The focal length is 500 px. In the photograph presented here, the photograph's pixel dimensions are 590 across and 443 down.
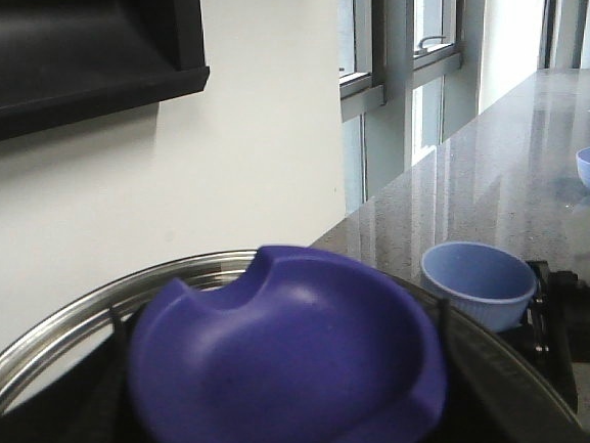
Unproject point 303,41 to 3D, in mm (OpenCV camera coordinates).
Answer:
(12, -263, 727)

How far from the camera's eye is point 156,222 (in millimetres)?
549

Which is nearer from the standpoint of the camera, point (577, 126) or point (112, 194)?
point (112, 194)

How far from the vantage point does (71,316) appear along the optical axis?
0.18m

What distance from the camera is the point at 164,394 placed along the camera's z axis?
8.1 cm

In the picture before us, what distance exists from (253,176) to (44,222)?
29.3cm

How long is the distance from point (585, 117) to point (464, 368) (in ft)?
5.26

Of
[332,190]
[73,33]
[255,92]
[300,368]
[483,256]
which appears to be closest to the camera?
[300,368]

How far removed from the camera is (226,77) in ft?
1.98

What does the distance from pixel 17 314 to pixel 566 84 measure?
2.02m

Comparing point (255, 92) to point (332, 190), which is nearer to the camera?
point (255, 92)

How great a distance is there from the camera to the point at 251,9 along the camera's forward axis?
620 mm

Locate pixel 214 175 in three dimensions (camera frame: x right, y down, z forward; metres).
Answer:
(-0.099, -0.057, 0.614)

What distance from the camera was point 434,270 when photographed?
427mm

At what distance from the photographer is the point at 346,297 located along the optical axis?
0.321 feet

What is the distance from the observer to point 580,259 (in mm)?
736

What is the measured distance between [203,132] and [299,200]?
23.8 centimetres

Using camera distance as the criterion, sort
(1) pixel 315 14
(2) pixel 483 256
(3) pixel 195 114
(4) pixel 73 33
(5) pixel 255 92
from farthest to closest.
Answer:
(1) pixel 315 14 > (5) pixel 255 92 > (3) pixel 195 114 > (2) pixel 483 256 > (4) pixel 73 33

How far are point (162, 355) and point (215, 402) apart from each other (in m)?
0.01

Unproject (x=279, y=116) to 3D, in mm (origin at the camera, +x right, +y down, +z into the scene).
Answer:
(-22, -149, 706)

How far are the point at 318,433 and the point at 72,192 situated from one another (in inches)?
17.13

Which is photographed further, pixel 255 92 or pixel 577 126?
pixel 577 126

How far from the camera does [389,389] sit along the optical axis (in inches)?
3.38
